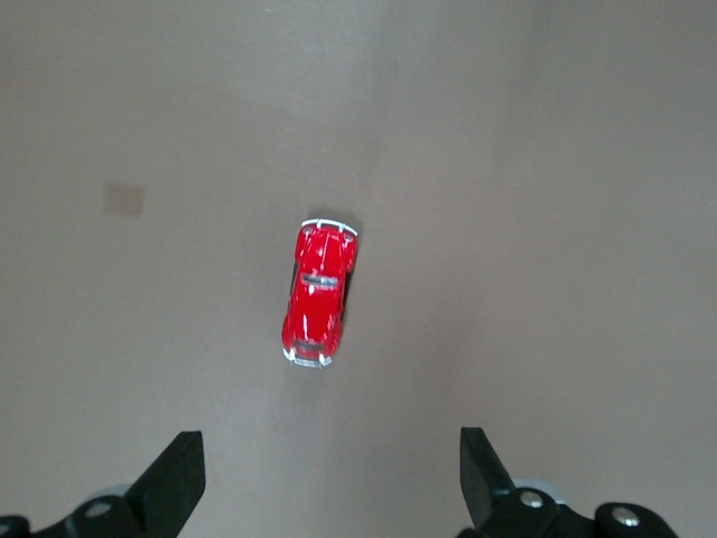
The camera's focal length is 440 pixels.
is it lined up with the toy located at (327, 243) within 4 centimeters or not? No.
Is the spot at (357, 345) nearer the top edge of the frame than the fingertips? Yes.
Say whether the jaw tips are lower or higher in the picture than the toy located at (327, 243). Lower.
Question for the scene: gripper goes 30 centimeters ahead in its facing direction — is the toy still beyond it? No.
